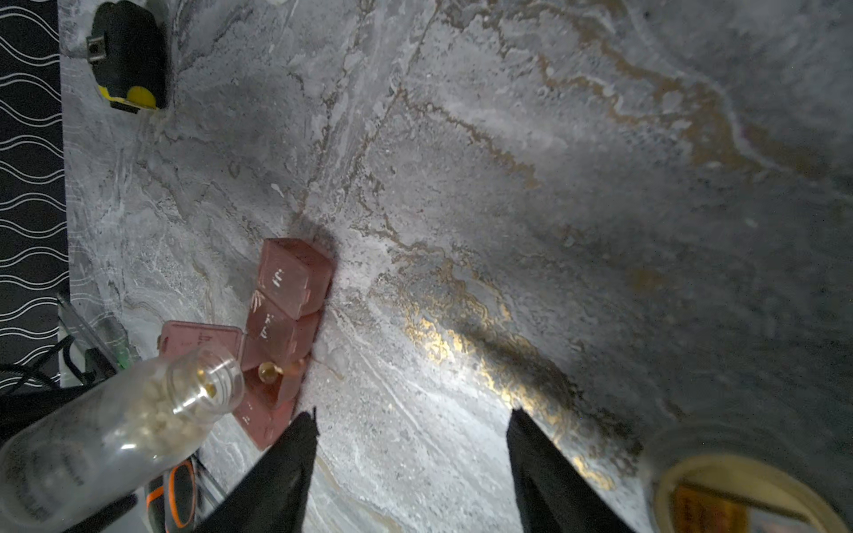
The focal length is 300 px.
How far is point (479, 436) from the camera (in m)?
0.127
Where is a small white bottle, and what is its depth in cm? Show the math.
Location: (137, 424)
Edge pixels: (87, 393), (142, 485)
Size in the image = √((142 − 87)² + (485 − 393)²) = 107 px
Real size ≈ 4.7 cm
Depth = focal length × real size ÷ size in the image = 300 × 4.7 ÷ 107 = 13.2 cm
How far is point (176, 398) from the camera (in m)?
0.136
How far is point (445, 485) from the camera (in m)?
0.137
